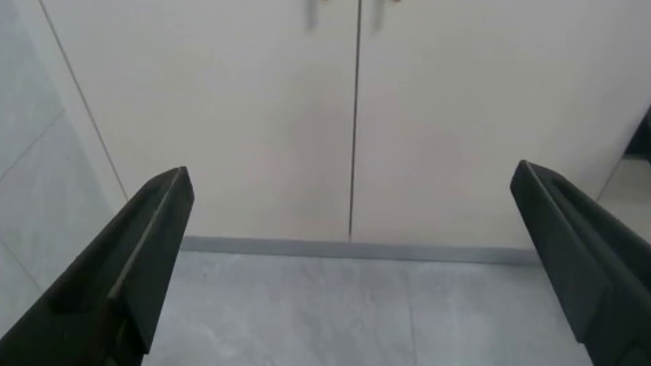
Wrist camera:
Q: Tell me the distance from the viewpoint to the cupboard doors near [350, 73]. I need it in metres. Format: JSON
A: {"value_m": 0.610}
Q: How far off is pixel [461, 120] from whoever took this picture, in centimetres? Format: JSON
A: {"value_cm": 65.2}
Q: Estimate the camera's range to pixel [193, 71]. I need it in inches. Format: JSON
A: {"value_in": 24.4}
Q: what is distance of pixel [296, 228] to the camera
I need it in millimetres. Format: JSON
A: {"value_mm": 837}
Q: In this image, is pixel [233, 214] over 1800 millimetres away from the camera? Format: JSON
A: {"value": false}
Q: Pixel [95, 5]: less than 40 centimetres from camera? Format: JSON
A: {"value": false}
